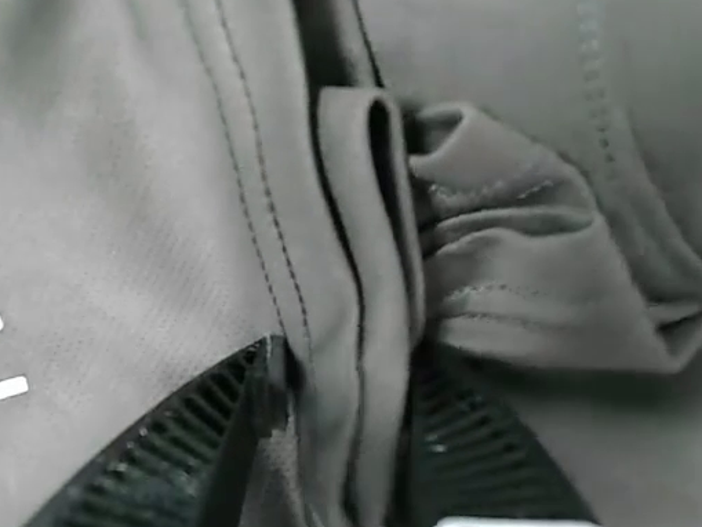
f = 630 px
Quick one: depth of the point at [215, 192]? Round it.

14 centimetres

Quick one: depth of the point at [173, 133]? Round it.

14 centimetres

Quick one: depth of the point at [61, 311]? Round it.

15 centimetres

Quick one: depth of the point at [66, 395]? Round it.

15 centimetres

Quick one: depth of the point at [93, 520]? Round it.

9 centimetres

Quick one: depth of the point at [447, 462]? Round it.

10 centimetres

